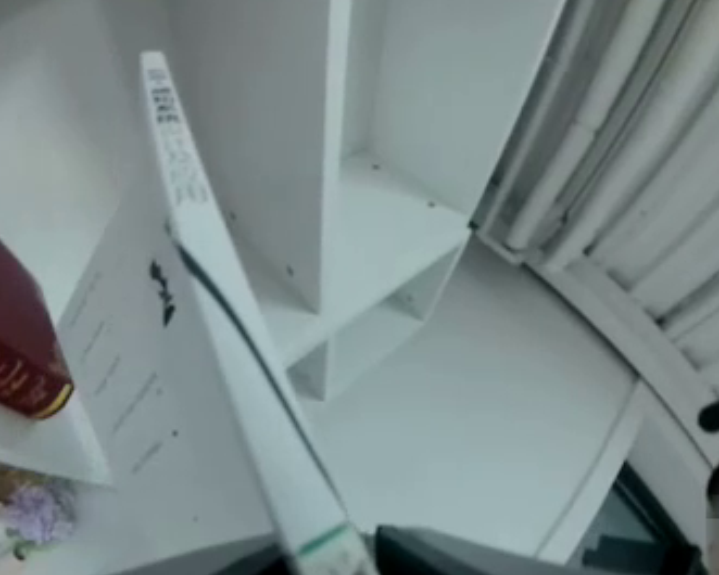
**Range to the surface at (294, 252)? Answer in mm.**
362 mm

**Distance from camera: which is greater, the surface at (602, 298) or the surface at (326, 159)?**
the surface at (602, 298)

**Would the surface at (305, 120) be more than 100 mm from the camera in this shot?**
yes

